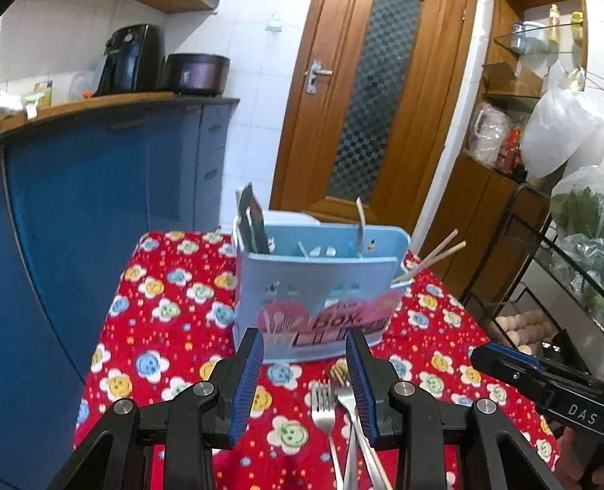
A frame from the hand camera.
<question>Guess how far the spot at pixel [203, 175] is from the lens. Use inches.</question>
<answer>About 47.5in</answer>
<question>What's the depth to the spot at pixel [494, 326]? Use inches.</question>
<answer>About 18.2in</answer>
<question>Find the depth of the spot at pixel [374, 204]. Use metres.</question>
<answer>About 1.544m</answer>
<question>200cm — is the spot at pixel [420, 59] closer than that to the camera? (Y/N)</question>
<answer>Y</answer>
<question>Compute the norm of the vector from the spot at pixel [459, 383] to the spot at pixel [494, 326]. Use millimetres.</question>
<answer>About 258mm</answer>
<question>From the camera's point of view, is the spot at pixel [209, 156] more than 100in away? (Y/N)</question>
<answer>N</answer>
